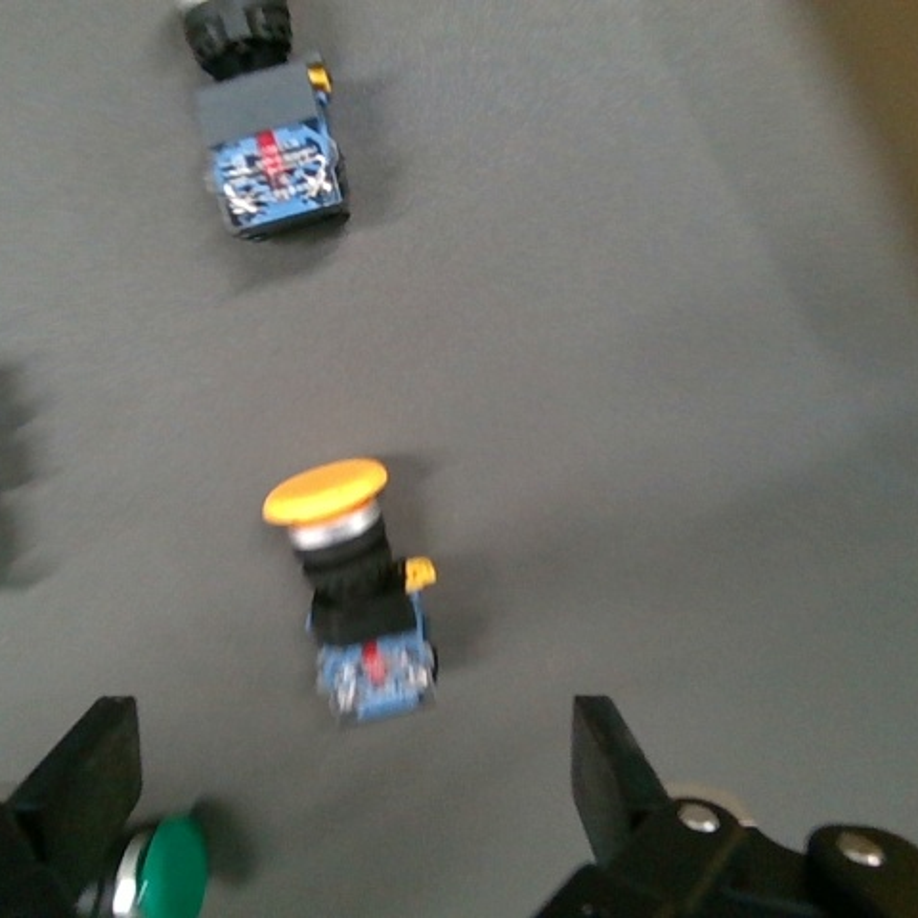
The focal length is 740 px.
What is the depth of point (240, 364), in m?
0.240
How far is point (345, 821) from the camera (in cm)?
27.2
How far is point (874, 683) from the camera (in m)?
0.258
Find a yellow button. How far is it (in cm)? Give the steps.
Pixel: (335, 488)
Opposite edges: (262, 513), (385, 472)
Apparent size = sqrt((385 - 262)^2 + (513 - 472)^2) = 130 px
Physical size ≈ 3.9 cm
Depth = focal length * physical size / apparent size = 740 * 3.9 / 130 = 22.2 cm
